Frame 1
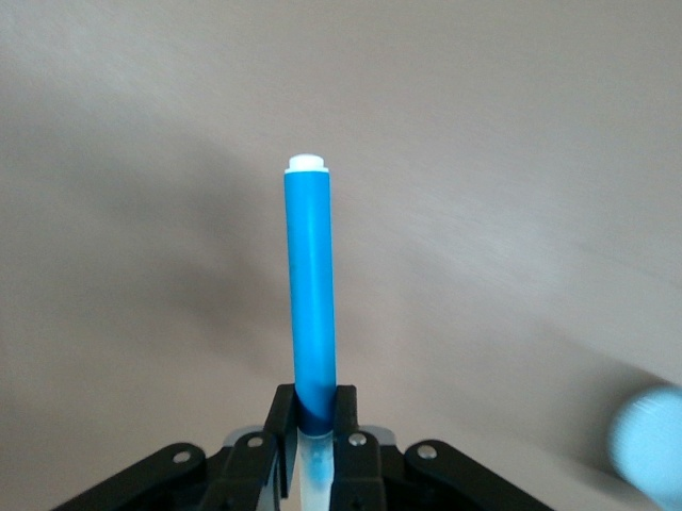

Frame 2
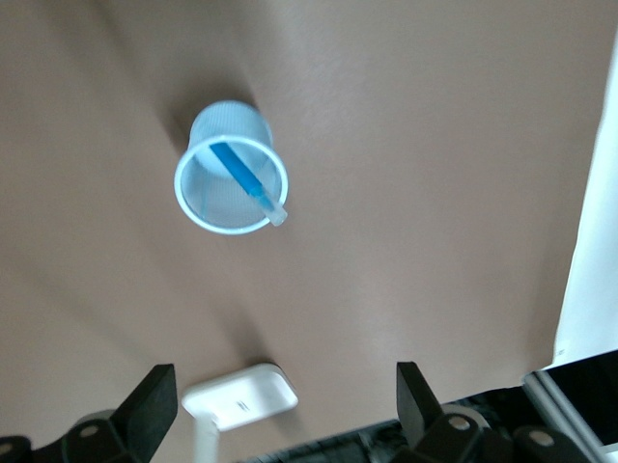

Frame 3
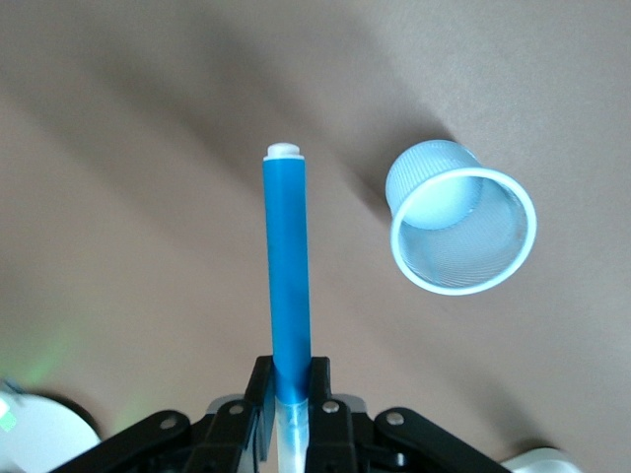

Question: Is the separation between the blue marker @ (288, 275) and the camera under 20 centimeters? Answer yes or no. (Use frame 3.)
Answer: yes

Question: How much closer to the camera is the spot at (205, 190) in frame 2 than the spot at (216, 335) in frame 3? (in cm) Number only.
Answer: 8.3

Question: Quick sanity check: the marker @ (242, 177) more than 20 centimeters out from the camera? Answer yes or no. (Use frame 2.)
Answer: yes

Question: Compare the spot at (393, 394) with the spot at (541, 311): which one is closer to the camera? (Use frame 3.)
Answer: spot at (541, 311)

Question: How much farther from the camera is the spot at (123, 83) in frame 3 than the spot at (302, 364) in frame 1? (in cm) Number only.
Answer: 17.5

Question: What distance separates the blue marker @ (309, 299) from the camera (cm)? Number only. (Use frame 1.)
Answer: 13.2

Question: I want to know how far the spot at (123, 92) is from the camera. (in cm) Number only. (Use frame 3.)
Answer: 31.6

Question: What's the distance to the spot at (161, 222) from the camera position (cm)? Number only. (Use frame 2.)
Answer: 41.0

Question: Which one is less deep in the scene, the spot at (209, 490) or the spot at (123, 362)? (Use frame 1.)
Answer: spot at (209, 490)

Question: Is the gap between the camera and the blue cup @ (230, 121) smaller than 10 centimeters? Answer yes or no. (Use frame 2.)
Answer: no

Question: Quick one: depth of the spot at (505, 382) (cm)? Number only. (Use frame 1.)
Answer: 27.5

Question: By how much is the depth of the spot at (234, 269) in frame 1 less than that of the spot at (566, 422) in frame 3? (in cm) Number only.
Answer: 15.8

